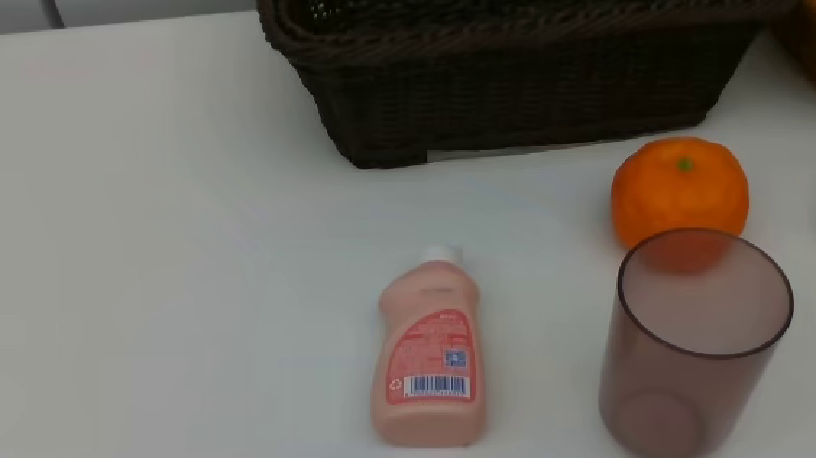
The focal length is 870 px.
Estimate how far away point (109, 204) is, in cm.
50.8
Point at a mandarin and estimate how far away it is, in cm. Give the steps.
Position in the image: (680, 191)
Opposite edges: (611, 198), (746, 180)
Span in pixels = sqrt((746 - 611)**2 + (198 - 180)**2) = 136 px
Real span ~ 7.1 cm
Depth = focal length * real span / span in pixels = 870 * 7.1 / 136 = 45.4 cm
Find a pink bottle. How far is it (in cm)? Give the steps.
Position in the image: (430, 367)
Opposite edges: (382, 348), (482, 348)
Span in pixels = 482 - 382 = 100 px
Real span ~ 4.8 cm
Depth = focal length * real span / span in pixels = 870 * 4.8 / 100 = 41.8 cm
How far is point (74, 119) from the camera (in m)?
0.552
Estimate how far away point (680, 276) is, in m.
0.385
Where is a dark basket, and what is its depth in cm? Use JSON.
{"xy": [536, 110], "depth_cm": 51.4}
